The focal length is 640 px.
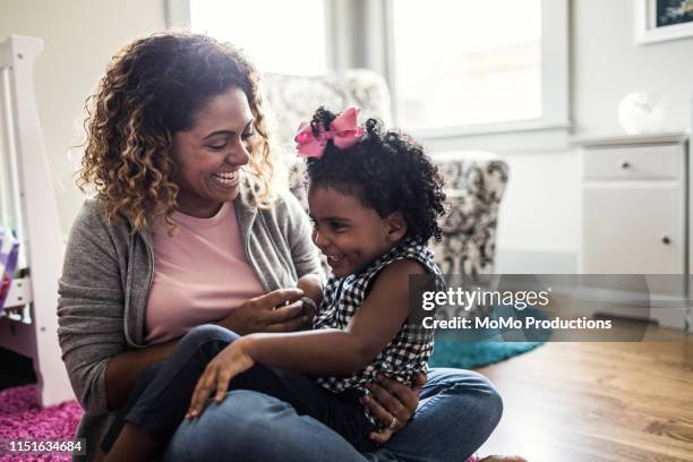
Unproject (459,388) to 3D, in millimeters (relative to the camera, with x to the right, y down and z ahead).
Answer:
(211, 296, 1201)

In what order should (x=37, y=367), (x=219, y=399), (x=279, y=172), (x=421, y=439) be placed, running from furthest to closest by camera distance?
(x=37, y=367), (x=279, y=172), (x=421, y=439), (x=219, y=399)

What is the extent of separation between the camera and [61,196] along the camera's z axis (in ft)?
8.42

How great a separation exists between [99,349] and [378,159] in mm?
571

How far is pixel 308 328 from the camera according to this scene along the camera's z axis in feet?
3.81

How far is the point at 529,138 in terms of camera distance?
324cm

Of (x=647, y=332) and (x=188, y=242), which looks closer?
(x=188, y=242)

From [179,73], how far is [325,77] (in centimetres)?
181

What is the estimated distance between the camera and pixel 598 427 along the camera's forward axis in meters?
1.59

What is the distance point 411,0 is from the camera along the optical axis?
373 centimetres

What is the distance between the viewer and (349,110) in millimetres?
1094

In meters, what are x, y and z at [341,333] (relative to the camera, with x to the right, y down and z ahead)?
(-0.01, 0.16, 0.97)

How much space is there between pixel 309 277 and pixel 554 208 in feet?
7.46

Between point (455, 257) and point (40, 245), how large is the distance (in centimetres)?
137

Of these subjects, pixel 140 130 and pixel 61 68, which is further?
pixel 61 68

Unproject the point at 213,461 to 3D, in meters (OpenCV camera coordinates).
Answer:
(-0.18, 0.31, 0.87)

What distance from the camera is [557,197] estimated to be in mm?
3199

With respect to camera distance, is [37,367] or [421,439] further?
[37,367]

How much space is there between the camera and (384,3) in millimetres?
3793

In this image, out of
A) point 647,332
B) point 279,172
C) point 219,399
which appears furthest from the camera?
point 647,332

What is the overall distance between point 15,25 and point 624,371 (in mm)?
2437

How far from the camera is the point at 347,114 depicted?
109cm

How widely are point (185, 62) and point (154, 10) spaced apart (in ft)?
6.28
